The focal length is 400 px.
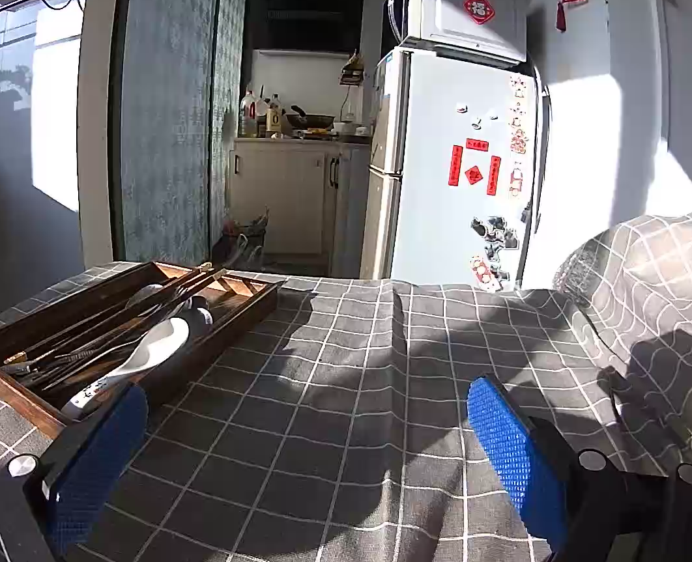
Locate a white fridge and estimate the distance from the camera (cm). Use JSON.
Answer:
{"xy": [457, 170], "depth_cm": 90.7}

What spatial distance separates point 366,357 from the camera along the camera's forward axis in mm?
346

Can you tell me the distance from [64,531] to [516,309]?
485 mm

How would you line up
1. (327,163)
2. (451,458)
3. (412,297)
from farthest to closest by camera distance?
(327,163) → (412,297) → (451,458)

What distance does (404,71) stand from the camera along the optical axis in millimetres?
823

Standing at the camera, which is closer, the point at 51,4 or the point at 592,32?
the point at 51,4

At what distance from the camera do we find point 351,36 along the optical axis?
2224 millimetres

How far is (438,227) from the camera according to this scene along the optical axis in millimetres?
954

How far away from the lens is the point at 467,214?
3.102 ft

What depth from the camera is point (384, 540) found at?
6.70 inches

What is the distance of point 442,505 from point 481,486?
30 millimetres

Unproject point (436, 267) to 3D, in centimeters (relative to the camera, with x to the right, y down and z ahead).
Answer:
(22.7, -3.1, 99.0)

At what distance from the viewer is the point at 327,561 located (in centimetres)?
15.8

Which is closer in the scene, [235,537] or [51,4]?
[235,537]

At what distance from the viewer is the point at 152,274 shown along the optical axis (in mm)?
445

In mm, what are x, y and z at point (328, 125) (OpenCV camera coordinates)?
(-91, -930, 2270)

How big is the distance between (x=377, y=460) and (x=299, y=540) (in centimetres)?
7.6

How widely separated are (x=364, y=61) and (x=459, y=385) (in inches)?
85.23
